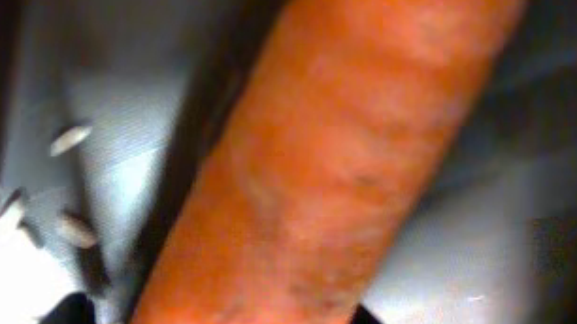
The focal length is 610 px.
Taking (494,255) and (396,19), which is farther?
(494,255)

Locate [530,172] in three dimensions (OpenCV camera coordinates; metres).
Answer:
(0.032, 0.001, 0.088)

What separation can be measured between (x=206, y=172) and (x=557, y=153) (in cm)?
4.7

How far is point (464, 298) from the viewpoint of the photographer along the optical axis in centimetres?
10.6

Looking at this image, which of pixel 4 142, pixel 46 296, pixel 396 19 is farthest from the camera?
pixel 46 296

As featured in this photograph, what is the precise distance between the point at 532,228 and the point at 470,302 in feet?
0.06

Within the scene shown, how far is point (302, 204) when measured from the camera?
6.3cm

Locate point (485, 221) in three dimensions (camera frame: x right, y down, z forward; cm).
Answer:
(2.8, 0.8, 9.4)

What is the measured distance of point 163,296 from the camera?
0.249 feet

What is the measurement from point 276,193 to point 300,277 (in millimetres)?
10

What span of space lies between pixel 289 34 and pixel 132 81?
0.02 meters

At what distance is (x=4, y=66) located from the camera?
0.223ft

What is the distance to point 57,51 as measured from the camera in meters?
0.07

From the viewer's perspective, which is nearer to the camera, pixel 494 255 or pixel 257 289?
pixel 257 289

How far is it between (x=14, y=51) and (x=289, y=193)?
0.04 metres

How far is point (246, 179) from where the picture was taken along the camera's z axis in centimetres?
6.5

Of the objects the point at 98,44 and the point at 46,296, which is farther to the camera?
the point at 46,296

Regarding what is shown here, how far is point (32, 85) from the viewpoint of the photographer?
2.77 inches

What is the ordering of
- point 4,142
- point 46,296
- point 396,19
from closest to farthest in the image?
1. point 396,19
2. point 4,142
3. point 46,296

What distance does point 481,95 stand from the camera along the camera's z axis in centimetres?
7.9

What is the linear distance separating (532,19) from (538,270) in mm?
46

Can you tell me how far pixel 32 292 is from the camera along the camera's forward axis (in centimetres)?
9.5

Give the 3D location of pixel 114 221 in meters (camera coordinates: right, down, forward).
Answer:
(-0.025, 0.009, 0.087)
